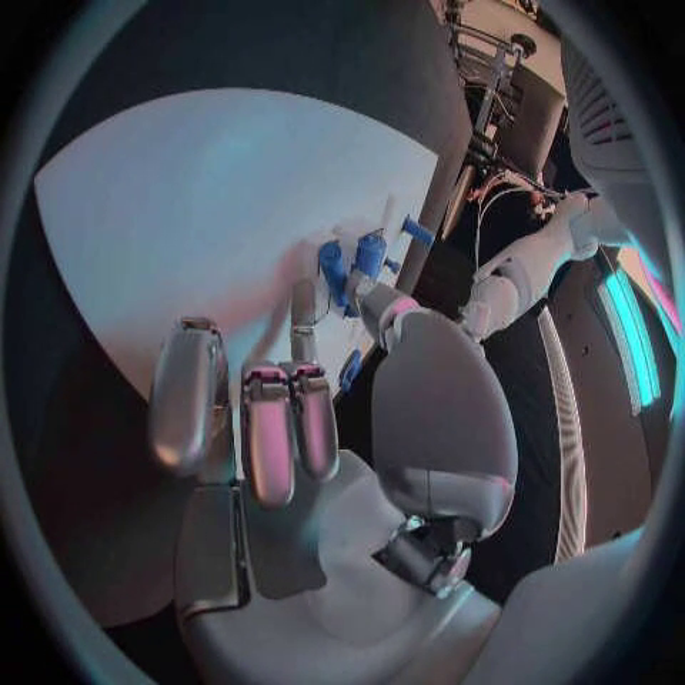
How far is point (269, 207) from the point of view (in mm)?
82

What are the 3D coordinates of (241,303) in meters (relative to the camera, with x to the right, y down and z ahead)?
(-0.053, -0.017, 0.098)

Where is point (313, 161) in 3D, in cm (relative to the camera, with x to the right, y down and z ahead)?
(-1.3, -7.7, 8.6)

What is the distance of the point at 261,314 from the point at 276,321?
0.02 m

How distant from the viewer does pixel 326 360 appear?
0.26 m

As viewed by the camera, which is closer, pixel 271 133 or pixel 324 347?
pixel 271 133

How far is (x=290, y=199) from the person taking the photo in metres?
0.09

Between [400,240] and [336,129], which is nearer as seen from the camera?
[336,129]

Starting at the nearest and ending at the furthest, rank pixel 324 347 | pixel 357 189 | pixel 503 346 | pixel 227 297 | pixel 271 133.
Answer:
pixel 271 133 → pixel 227 297 → pixel 357 189 → pixel 324 347 → pixel 503 346

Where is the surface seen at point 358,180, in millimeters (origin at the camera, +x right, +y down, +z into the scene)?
(15, -95, 123)

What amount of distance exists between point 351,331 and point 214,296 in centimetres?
22.0

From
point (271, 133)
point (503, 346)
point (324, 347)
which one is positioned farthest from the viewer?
point (503, 346)

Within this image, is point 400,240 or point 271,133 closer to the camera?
point 271,133

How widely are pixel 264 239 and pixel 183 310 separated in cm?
4.9

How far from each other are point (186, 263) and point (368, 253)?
0.374 ft

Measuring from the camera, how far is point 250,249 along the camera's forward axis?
86 millimetres

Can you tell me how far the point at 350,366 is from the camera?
35.4cm

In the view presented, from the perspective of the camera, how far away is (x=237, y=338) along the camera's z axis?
0.11 metres

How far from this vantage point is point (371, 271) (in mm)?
144

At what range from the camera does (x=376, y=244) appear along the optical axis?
0.449 ft

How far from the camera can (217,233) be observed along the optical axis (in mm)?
68

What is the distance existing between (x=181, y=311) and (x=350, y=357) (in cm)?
30.2

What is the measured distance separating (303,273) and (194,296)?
0.239 feet
